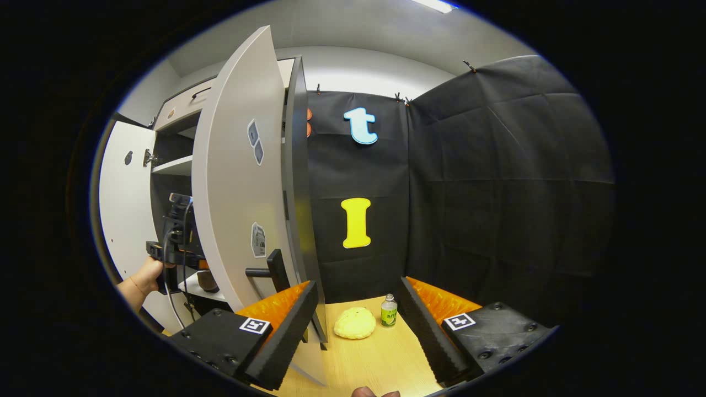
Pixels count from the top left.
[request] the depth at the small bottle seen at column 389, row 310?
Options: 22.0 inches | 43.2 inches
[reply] 22.0 inches
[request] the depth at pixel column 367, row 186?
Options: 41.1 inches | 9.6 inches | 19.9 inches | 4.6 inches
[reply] 41.1 inches
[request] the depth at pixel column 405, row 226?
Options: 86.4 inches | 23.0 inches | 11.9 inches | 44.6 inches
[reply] 44.6 inches
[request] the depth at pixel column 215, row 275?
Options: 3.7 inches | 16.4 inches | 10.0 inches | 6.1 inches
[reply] 3.7 inches
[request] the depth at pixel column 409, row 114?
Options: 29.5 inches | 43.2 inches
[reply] 43.2 inches
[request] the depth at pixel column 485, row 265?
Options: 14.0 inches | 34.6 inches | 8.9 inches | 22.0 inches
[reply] 22.0 inches
